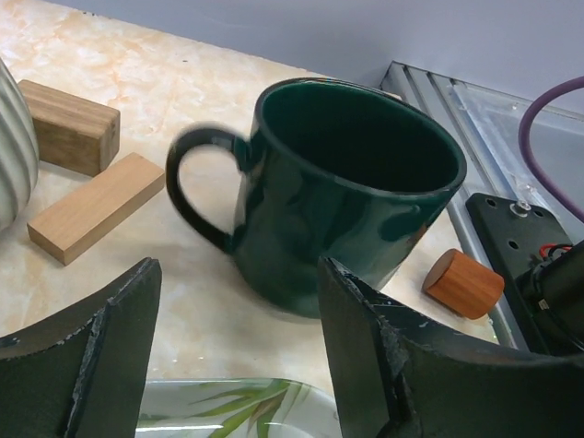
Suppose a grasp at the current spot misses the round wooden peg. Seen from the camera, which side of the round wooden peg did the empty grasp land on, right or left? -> left
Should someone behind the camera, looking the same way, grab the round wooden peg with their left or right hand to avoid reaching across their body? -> right
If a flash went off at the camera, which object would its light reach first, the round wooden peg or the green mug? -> the green mug
